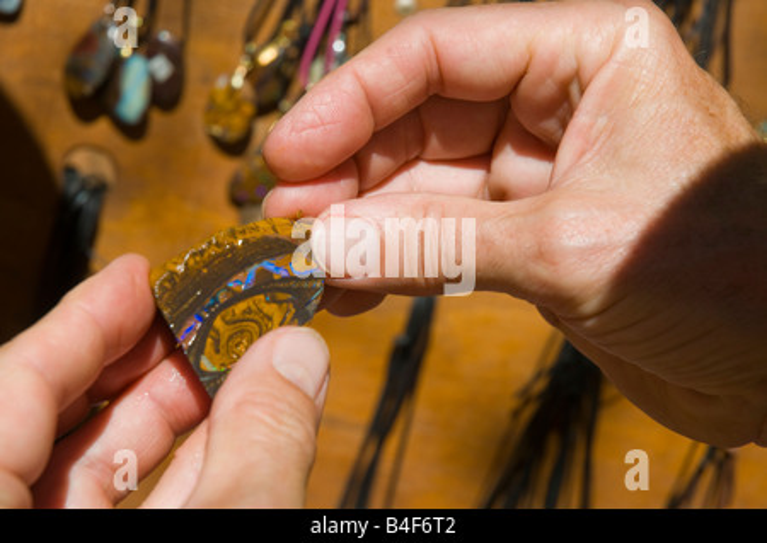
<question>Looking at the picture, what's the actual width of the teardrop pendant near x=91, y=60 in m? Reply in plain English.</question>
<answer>The breadth of the teardrop pendant near x=91, y=60 is about 0.016 m.</answer>
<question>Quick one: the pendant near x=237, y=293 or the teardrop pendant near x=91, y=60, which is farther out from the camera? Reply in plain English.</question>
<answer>Of the teardrop pendant near x=91, y=60 and the pendant near x=237, y=293, the camera is farther from the teardrop pendant.</answer>
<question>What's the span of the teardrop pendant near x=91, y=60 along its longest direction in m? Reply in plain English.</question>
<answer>The maximum extent of the teardrop pendant near x=91, y=60 is roughly 0.032 m.</answer>
